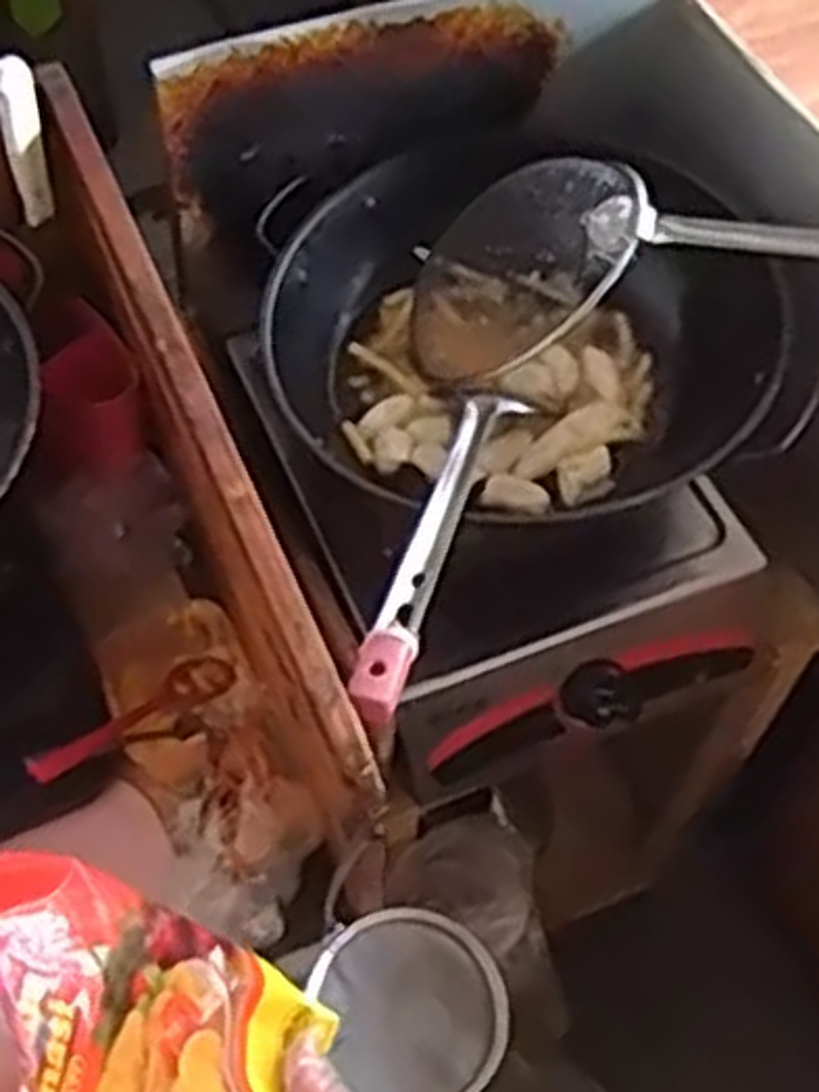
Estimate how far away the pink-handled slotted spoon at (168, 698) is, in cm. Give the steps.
Edge pixels: (38, 783), (229, 661)
Actual size parallel to the image plane ≈ 14.9 cm
Apparent size = √((229 − 38)² + (783 − 661)²) = 227 px
Focal length ≈ 1330 px
Distance = focal length × actual size ÷ apparent size = 1330 × 14.9 ÷ 227 = 87.3 cm
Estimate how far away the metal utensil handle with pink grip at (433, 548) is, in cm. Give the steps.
Edge pixels: (504, 395), (359, 716)
Actual size parallel to the image plane ≈ 20.4 cm
Apparent size = √((504 − 359)² + (716 − 395)²) = 352 px
Distance = focal length × actual size ÷ apparent size = 1330 × 20.4 ÷ 352 = 77.1 cm
